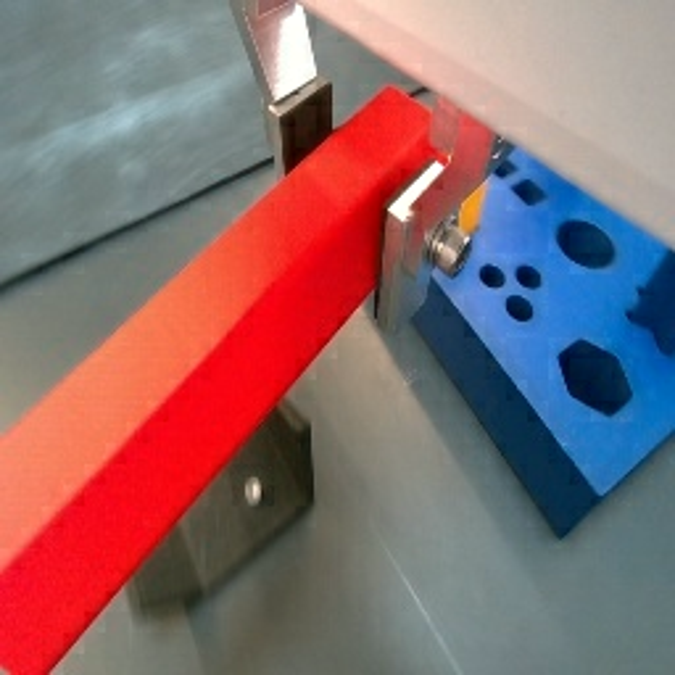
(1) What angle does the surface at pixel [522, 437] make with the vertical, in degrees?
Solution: 0 degrees
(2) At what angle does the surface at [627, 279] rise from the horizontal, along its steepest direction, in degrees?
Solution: 0 degrees
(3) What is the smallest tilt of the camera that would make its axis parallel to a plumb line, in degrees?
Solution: 39 degrees
